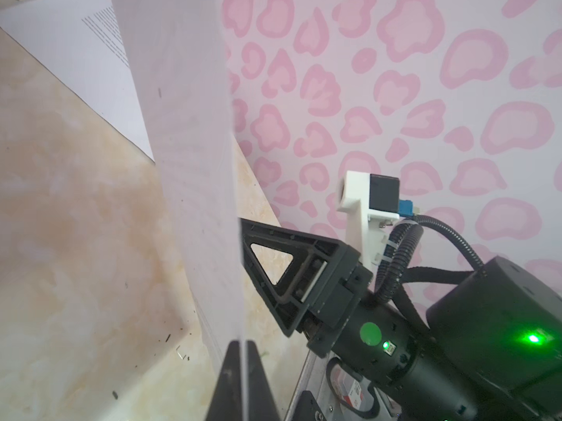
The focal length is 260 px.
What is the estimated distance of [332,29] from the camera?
0.450 metres

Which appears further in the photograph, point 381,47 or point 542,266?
point 542,266

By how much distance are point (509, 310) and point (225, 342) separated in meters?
0.169

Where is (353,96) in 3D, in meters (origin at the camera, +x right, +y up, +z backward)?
(0.120, 0.184, -0.476)

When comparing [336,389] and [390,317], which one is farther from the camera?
[336,389]

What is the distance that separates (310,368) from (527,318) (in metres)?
0.340

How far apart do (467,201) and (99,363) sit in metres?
0.540

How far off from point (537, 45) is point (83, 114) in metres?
0.564

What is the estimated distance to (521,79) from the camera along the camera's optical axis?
1.330 feet

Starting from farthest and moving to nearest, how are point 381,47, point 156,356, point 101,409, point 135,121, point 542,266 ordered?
point 542,266 > point 381,47 > point 135,121 > point 156,356 > point 101,409

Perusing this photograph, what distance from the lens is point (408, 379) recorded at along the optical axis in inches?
8.02

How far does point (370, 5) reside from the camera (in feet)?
1.395

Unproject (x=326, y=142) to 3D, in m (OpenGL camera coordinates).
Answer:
(0.081, 0.120, -0.516)

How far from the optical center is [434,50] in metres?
0.421

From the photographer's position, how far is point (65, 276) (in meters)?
0.202

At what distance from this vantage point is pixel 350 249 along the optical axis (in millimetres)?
175

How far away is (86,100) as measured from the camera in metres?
0.269

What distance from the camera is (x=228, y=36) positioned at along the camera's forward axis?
503 millimetres

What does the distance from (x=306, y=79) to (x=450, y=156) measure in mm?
263

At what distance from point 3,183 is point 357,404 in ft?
1.818

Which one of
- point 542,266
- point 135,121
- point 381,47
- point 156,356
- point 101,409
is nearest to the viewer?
point 101,409

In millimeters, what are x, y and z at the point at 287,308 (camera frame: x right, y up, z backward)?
(2, -59, -173)

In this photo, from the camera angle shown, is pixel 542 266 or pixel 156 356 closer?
pixel 156 356
